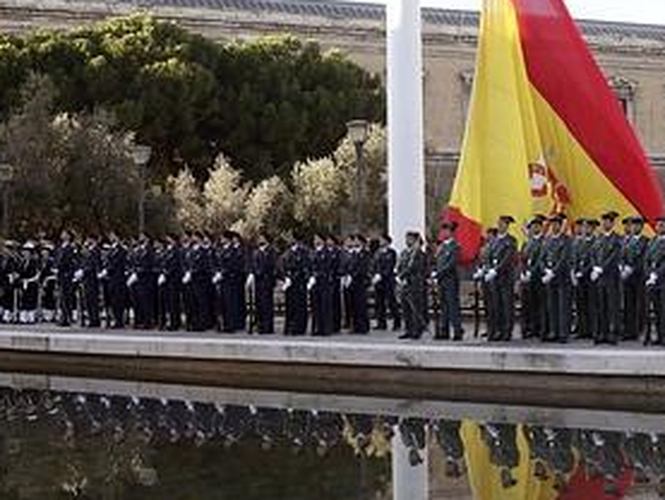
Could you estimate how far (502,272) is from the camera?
18.8 metres

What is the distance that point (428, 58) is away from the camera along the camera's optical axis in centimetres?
6639

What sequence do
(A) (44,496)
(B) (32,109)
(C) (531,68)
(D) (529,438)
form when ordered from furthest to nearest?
(B) (32,109) > (C) (531,68) > (D) (529,438) > (A) (44,496)

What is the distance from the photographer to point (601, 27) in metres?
74.5

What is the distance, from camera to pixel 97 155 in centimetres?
3691

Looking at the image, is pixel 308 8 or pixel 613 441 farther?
pixel 308 8

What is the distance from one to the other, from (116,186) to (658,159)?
40748 mm

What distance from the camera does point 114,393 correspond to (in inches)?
740

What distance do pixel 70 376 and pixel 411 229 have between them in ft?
15.6

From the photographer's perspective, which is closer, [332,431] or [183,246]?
[332,431]

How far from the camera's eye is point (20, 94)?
41.5 meters

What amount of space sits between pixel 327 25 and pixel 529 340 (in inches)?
1748

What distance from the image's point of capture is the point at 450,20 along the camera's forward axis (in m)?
69.2

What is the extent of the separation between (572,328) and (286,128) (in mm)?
28784

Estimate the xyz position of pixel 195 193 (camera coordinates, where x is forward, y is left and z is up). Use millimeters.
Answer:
(40877, 3267, 1356)

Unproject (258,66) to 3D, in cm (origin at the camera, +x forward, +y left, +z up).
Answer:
(4810, 210, 521)

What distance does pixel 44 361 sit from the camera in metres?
21.6

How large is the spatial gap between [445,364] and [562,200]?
18.8 feet

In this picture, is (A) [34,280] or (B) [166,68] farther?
(B) [166,68]

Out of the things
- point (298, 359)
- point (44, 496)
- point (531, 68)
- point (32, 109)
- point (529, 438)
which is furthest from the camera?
point (32, 109)

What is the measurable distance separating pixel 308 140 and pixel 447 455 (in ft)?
118

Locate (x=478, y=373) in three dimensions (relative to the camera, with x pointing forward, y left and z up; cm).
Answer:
(1686, -147, -124)

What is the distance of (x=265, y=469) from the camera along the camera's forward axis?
1246 cm
